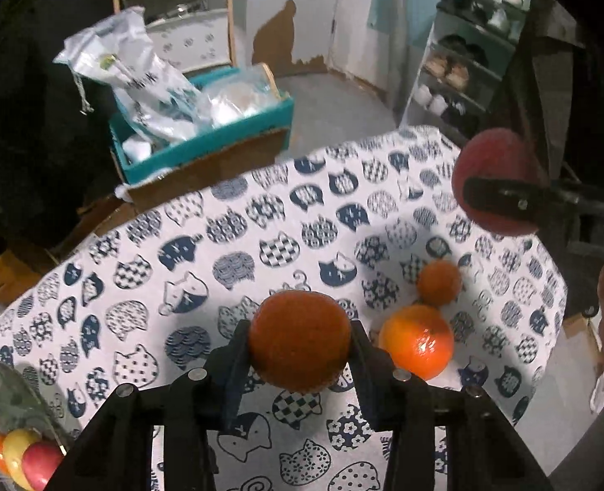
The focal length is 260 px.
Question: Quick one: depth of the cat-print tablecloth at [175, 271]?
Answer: 0.217 m.

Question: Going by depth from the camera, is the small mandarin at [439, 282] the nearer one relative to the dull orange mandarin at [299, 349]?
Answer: No.

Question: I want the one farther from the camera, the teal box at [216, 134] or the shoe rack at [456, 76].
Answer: The shoe rack.

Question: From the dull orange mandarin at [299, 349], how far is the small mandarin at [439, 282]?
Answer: 0.186 m.

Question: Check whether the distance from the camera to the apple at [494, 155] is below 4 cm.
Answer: No.

